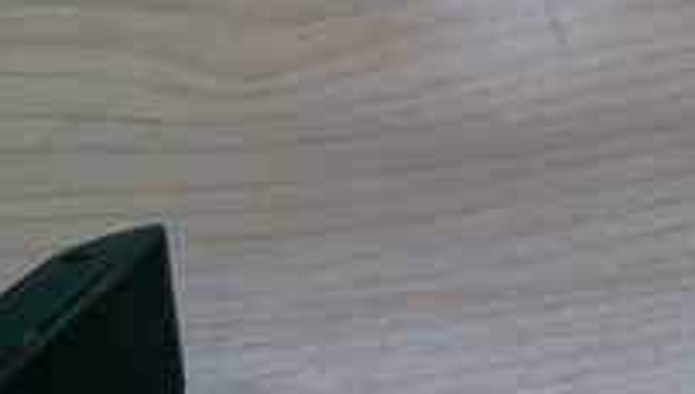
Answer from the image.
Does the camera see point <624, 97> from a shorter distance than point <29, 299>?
No
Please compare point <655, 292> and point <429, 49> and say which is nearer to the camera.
Point <655, 292>, I think.
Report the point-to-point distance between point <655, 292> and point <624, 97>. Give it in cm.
approx 4.2 cm
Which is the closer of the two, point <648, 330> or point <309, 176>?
Point <648, 330> is nearer.
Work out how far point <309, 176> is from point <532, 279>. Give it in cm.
Roughly 4.3 cm.
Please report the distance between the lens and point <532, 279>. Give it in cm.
It's roughly 11.8 cm from the lens.
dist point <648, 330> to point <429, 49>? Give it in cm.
Around 7.0 cm, point to point.
